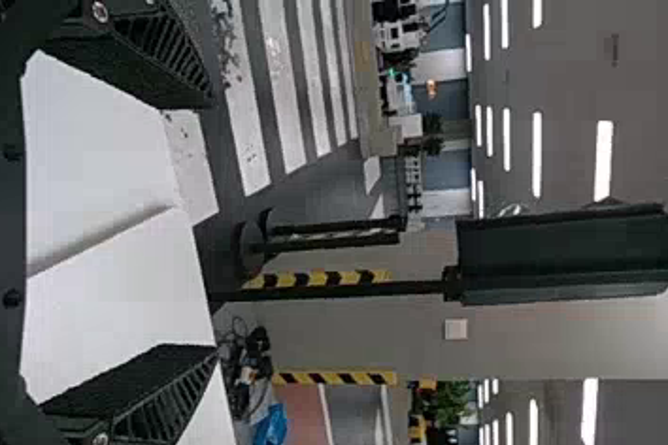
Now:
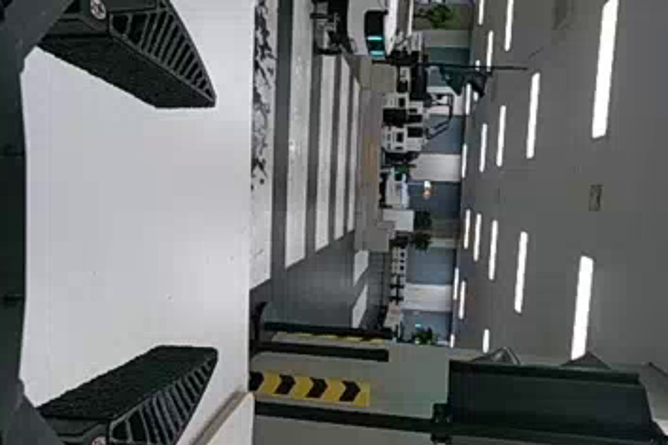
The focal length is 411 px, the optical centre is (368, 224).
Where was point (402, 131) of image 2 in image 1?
[396, 26]
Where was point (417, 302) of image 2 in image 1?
[437, 209]
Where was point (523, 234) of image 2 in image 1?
[537, 115]
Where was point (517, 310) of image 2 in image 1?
[536, 195]
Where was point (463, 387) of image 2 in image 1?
[472, 244]
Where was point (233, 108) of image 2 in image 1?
out of view
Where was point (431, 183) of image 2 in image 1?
[435, 82]
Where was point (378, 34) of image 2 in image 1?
out of view
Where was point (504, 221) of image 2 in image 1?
[515, 104]
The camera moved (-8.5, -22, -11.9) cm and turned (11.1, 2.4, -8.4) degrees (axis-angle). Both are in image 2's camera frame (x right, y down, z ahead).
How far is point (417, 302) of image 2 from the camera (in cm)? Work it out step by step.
Match in image 1: (437, 209)
Lens distortion: small
With the camera's turn undone = (437, 209) rotated by (-11.1, -2.4, 8.4) degrees = (416, 298)
Parallax in y = 298 - 302 = -4 px, too small to triangulate
Depth ≈ 1235.8 cm
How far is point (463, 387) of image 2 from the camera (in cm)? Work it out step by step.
Match in image 1: (472, 244)
Lens distortion: small
With the camera's turn undone = (472, 244) rotated by (-11.1, -2.4, 8.4) degrees = (447, 339)
Parallax in y = 339 - 387 = -48 px
Pixels from centre = 339 - 224 = 115 px
Depth = (focal length × move down - pixels from centre × move ahead) / parallax = (411 × (-22) - 115 × (-11.9)) / (-48) = (-9042 - (-1368.5)) / (-48) = -7673.5 / (-48) = 159.9 cm
